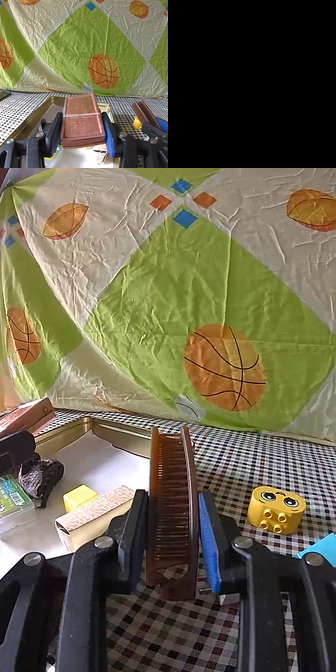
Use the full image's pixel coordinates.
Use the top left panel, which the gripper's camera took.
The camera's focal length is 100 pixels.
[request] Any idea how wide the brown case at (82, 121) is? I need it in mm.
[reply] Maybe 42 mm.
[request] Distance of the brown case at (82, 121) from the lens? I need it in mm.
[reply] Roughly 102 mm.
